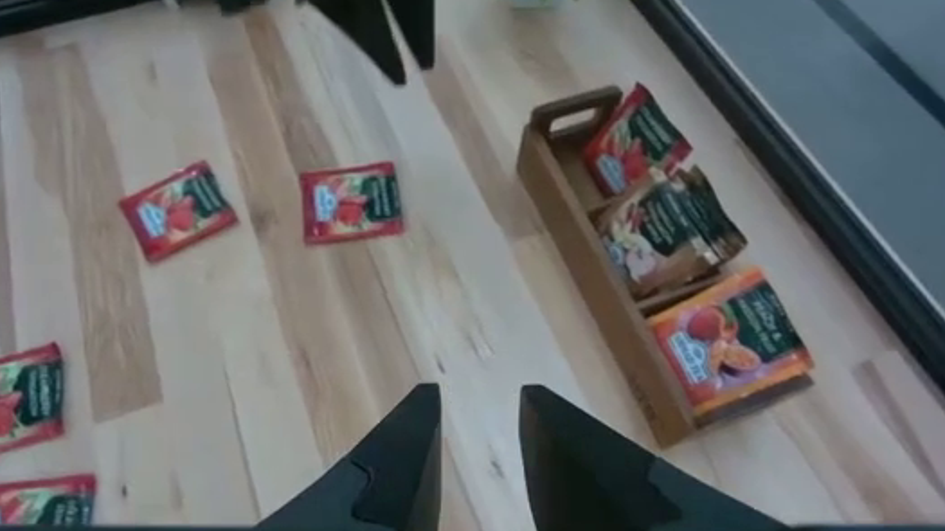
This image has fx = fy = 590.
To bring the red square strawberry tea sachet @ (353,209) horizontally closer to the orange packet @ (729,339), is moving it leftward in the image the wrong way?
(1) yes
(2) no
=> 1
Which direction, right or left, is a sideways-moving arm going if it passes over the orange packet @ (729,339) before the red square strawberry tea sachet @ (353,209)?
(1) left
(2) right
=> 1
